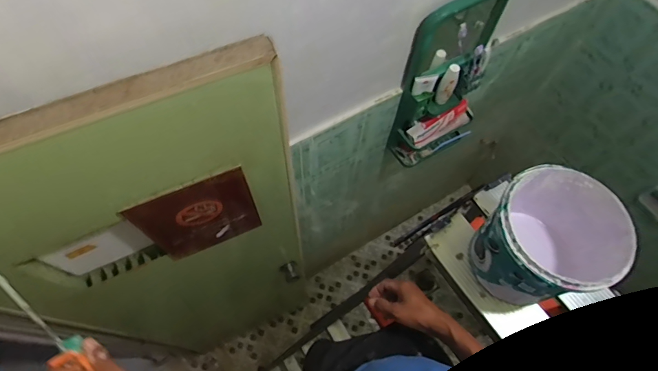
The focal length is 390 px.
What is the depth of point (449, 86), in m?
1.05
